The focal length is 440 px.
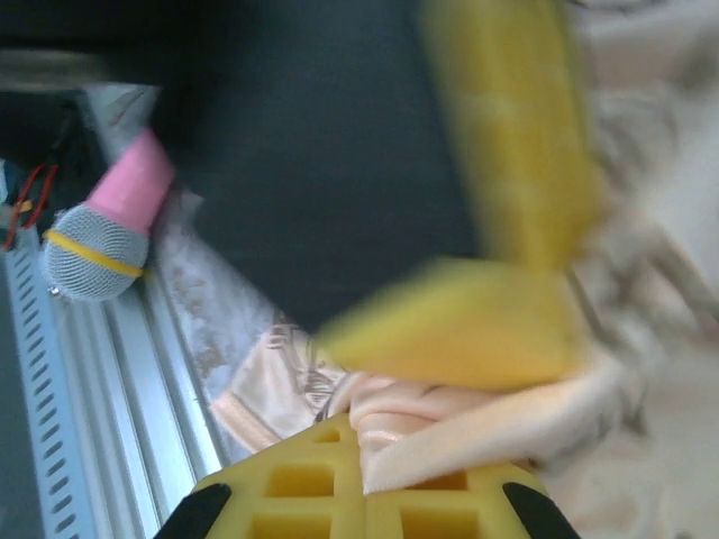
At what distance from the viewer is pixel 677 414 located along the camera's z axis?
0.451ft

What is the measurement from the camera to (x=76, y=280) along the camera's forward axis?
23.6 cm

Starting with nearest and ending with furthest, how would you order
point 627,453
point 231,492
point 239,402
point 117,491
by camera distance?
point 231,492
point 627,453
point 239,402
point 117,491

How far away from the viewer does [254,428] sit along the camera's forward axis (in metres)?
0.204

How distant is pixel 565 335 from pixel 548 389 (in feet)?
0.033

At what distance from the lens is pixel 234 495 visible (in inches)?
2.42

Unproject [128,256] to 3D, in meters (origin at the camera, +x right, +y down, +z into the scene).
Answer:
(-0.132, -0.008, 0.248)

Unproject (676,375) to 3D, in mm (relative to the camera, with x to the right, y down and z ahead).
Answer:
(101, 34, 138)

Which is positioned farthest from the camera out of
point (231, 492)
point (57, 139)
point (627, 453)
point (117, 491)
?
point (57, 139)

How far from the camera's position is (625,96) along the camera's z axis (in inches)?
6.76

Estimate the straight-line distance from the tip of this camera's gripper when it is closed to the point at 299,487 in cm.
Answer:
2.3

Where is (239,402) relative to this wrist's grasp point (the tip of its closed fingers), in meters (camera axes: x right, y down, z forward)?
(-0.060, 0.029, 0.118)

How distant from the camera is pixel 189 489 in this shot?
0.702 ft

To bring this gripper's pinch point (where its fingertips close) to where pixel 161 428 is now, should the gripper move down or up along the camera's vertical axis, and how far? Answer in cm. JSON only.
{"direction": "down", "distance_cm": 4.9}

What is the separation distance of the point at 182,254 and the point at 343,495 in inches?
8.91

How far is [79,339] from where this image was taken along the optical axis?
0.279 metres

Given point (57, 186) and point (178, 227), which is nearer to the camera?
point (178, 227)

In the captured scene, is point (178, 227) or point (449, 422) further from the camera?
point (178, 227)

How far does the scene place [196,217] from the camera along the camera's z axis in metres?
0.070

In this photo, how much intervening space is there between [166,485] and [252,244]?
0.685ft

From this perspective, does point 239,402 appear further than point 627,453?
Yes

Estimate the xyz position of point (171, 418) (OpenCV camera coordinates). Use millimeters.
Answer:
(-101, 79, 232)

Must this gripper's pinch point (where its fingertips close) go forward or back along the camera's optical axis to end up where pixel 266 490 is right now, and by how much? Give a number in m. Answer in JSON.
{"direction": "back", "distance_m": 0.028}

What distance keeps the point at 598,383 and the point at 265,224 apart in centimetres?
5.6

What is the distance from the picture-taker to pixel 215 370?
22.7 cm
